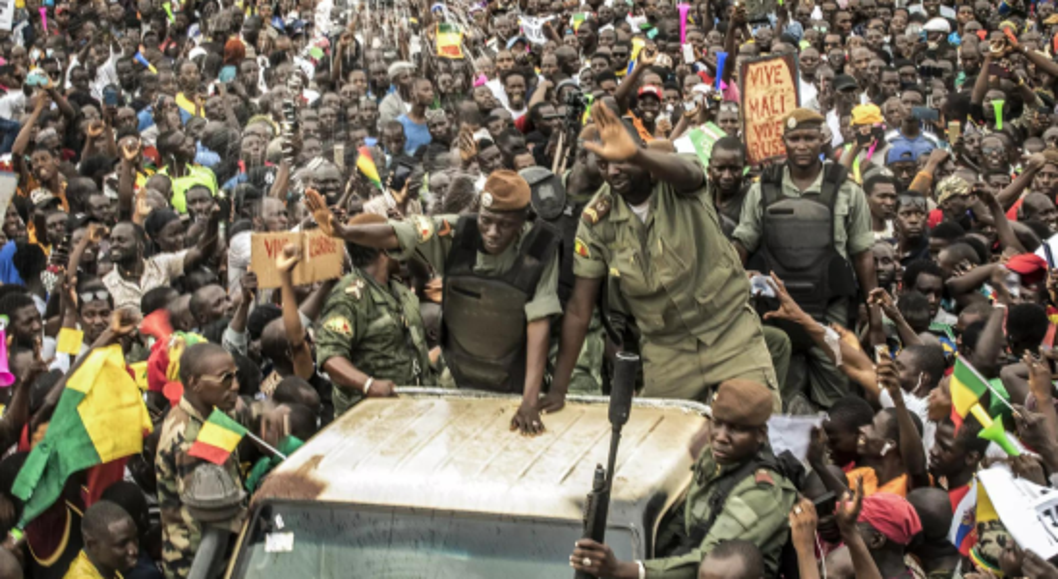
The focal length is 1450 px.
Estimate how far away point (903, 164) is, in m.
10.89
